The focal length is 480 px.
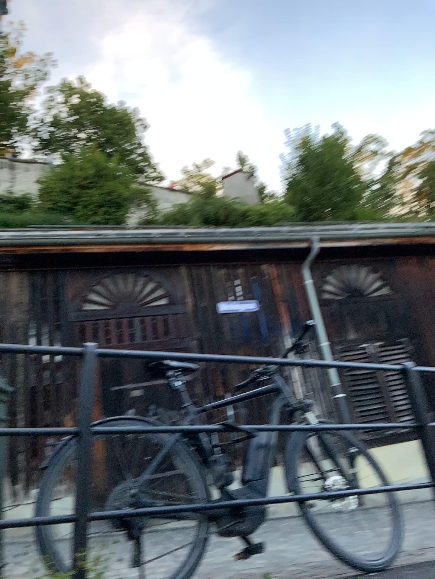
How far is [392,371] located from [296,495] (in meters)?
0.99

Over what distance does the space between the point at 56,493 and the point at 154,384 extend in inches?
30.5

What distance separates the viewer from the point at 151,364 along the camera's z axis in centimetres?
242

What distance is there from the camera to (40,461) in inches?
69.5

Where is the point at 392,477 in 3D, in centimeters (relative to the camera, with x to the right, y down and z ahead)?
(94, 104, 260)

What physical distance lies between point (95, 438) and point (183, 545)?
22.3 inches

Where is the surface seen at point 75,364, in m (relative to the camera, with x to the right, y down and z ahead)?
(-0.56, 0.32, 1.92)

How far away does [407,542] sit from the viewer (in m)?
2.47

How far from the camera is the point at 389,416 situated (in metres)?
2.65

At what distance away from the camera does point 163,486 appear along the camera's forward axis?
2.02 meters

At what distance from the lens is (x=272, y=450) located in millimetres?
2303

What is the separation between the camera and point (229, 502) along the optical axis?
6.82 feet

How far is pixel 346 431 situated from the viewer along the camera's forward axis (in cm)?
238

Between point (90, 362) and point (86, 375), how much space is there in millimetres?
63

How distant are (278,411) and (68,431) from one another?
3.75ft

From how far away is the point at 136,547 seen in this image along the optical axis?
1.79m

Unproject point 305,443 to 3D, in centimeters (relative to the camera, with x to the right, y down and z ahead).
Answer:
(43, 77, 232)
